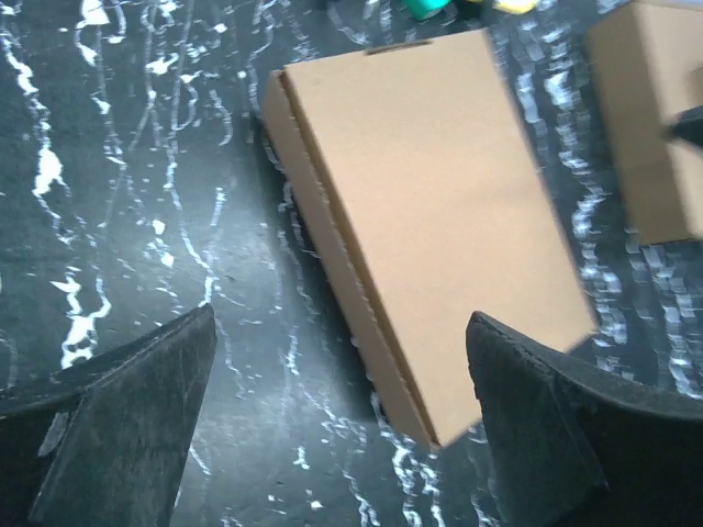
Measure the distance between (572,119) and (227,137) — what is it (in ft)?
1.255

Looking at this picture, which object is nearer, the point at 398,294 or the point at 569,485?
the point at 569,485

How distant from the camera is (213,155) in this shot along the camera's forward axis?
0.974 feet

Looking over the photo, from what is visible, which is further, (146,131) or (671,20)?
(671,20)

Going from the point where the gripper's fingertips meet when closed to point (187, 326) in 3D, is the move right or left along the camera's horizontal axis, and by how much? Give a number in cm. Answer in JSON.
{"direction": "left", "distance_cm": 4.4}

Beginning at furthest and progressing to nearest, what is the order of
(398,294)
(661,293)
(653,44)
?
(661,293) → (653,44) → (398,294)

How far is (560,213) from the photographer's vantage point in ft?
1.460

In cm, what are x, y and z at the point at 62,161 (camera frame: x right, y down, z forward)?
(-17.0, -6.3, 25.7)

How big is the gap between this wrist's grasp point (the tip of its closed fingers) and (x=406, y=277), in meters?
0.136

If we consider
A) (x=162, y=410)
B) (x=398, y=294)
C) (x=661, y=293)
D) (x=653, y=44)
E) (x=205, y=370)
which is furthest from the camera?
(x=661, y=293)

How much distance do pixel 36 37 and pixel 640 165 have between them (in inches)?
22.08

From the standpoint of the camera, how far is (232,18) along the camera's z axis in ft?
1.031

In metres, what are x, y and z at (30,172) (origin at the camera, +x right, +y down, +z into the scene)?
(-0.184, -0.055, 0.249)

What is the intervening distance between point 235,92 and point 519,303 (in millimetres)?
258

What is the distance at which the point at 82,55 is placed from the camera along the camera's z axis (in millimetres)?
268

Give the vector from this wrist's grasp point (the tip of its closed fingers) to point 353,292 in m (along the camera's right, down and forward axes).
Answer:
(0.008, -0.001, 0.138)

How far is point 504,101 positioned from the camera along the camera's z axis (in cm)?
33.7

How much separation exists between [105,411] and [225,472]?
223mm

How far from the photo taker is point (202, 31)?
30.4 cm

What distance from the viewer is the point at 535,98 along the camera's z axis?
449mm

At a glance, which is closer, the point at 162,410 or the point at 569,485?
the point at 569,485

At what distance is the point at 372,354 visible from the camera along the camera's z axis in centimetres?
30.0

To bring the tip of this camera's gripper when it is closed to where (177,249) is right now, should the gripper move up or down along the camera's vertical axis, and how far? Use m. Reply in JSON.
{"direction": "up", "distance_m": 0.030}

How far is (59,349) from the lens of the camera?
24.6 cm

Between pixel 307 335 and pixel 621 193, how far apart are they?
0.416m

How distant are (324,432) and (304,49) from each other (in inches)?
11.48

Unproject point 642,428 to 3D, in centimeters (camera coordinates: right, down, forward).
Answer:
(4.3, 2.3, 6.1)
